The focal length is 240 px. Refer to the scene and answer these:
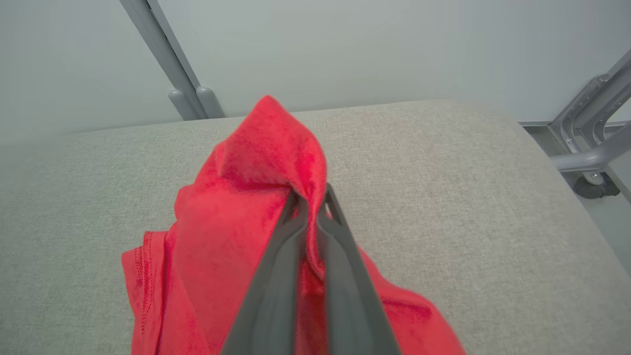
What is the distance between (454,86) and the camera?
584mm

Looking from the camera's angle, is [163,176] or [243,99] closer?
[163,176]

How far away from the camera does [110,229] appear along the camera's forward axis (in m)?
0.235

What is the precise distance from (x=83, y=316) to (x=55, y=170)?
216mm

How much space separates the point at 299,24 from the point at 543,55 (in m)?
0.545

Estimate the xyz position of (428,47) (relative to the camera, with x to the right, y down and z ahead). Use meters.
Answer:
(0.245, -0.272, 0.505)

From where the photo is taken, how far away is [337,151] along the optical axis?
0.921 feet

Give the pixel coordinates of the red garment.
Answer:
[232, 231]

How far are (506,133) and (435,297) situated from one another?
0.771 ft

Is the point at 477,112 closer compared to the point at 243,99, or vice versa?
the point at 477,112

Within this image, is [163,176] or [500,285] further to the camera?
[163,176]

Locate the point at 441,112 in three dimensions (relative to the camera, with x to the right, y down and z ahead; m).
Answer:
(0.175, -0.085, 0.325)

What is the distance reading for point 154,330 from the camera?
16.9 cm

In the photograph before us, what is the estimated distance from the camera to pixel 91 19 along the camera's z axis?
433mm

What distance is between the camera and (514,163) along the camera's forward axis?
26.2cm

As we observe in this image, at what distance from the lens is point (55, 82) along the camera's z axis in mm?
535

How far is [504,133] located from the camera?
11.62 inches

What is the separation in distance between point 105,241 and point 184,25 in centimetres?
42.7
